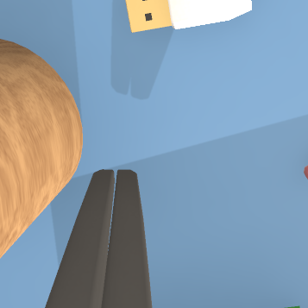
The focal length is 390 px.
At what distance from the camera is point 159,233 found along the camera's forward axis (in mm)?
141

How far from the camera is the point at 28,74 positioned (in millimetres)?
112

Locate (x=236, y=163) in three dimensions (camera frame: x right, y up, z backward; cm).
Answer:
(2.6, -0.3, -12.5)

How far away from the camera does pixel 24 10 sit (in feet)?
0.39

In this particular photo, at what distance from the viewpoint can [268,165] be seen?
12.3cm

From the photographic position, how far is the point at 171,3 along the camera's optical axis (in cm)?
10.2

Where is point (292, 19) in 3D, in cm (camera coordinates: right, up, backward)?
(3.8, 3.6, -10.7)

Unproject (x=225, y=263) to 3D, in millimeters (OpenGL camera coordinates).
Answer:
(25, -38, -140)

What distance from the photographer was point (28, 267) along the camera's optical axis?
0.16 m

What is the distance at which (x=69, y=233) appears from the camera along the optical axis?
14.9 centimetres

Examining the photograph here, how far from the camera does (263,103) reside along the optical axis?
11.7cm

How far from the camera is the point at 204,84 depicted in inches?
4.63
